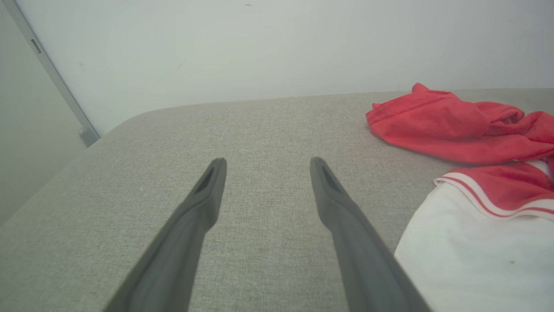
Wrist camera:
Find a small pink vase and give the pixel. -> Not in the image
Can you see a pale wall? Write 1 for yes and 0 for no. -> 1
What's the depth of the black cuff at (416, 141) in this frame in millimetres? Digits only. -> Not in frame
